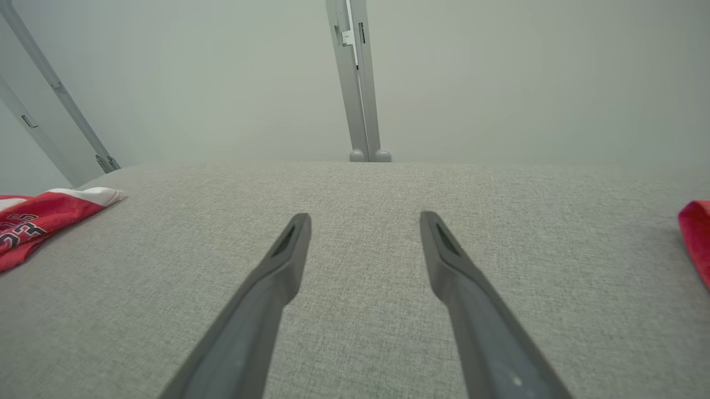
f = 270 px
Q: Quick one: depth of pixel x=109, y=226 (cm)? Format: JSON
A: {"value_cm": 30.5}
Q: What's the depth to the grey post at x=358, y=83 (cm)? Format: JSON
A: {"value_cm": 58.7}
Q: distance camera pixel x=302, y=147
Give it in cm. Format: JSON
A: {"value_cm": 73.0}
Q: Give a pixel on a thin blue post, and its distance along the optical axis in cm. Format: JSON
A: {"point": null, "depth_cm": null}
